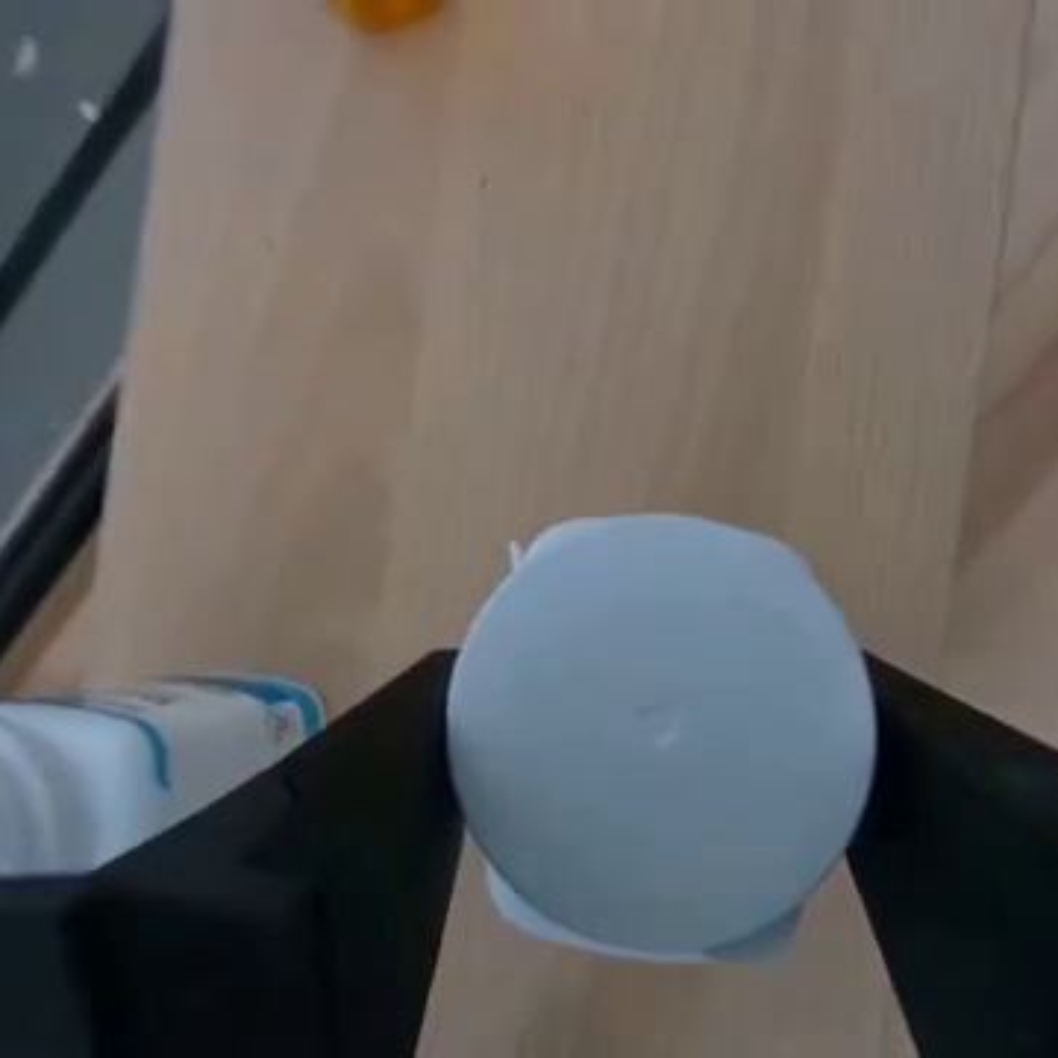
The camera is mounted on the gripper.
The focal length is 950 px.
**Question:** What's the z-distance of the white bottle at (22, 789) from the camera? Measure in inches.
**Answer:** That's 5.6 inches.

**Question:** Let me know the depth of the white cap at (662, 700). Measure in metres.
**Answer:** About 0.083 metres from the camera.

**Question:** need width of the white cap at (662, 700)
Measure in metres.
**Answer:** Close to 0.037 metres.

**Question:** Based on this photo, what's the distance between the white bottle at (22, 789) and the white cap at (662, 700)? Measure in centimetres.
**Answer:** It comes to 11.1 centimetres.

